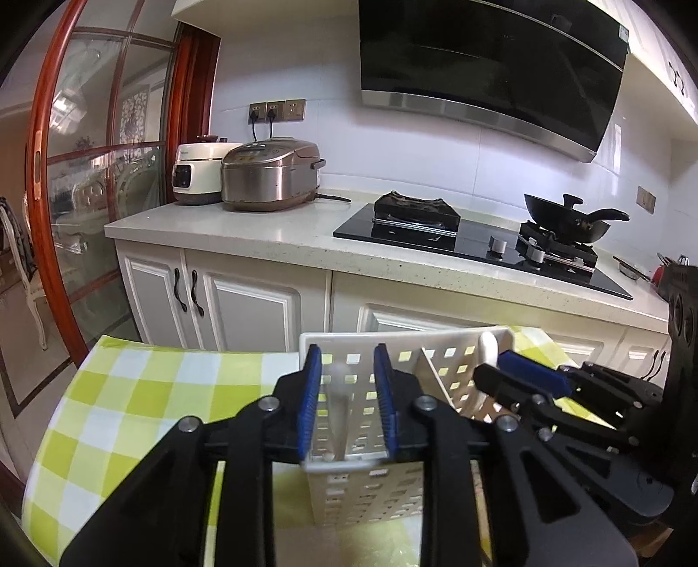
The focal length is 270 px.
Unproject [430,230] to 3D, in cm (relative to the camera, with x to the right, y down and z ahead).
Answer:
(19.7, -13.5, 61.4)

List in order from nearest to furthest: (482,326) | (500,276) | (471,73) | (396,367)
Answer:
(396,367) → (500,276) → (482,326) → (471,73)

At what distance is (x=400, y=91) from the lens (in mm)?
692

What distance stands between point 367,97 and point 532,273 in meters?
0.746

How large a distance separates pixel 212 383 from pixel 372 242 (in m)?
0.372

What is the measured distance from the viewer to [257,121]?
926 mm

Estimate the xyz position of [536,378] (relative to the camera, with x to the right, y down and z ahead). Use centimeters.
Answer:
(11.6, 5.6, 12.9)

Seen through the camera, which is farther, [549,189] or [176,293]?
[549,189]

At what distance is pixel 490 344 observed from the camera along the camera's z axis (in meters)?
0.156

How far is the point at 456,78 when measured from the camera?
595 mm

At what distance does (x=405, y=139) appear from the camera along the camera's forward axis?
2.817 feet

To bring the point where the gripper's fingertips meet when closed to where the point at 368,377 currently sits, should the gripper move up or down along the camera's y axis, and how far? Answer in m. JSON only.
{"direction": "down", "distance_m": 0.022}

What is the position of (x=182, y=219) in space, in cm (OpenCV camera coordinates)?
(-46.1, -19.0, 63.3)

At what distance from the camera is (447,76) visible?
23.60 inches

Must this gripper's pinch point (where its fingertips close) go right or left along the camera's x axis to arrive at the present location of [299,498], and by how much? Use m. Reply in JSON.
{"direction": "left", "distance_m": 0.041}

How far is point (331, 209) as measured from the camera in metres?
0.771

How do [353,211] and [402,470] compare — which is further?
[353,211]

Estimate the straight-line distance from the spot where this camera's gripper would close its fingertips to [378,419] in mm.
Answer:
81

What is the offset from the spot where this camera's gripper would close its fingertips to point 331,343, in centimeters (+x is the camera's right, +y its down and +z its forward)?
(-0.9, -0.2, 2.4)

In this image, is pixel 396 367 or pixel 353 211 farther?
pixel 353 211

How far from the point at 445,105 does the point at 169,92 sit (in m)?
1.148

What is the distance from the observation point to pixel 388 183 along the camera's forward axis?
3.093 feet

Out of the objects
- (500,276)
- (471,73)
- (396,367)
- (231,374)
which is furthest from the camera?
(471,73)

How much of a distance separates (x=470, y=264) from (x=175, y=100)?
1311mm

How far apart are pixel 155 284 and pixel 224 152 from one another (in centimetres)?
48.8

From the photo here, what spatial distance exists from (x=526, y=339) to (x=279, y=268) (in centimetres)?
49.2

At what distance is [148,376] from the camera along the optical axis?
10.31 inches
